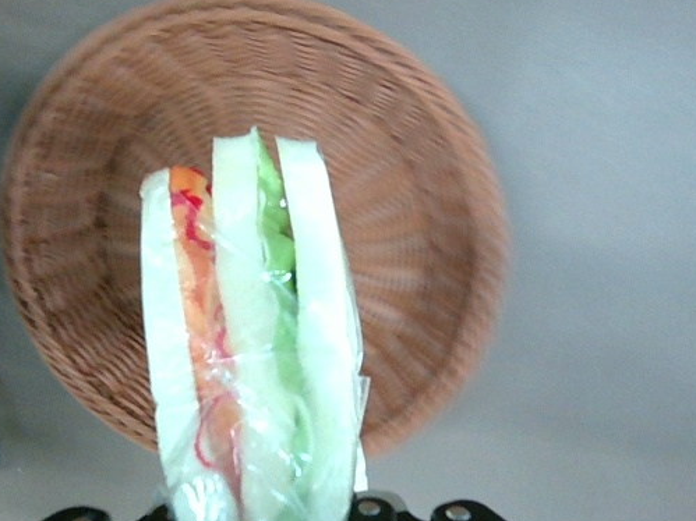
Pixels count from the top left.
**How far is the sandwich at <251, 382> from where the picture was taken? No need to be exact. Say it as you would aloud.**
Eleven centimetres

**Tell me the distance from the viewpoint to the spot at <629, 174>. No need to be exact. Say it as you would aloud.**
Thirty-four centimetres

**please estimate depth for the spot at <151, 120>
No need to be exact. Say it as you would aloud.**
Thirty-three centimetres

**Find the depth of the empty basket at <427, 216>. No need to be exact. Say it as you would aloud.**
Thirty-four centimetres

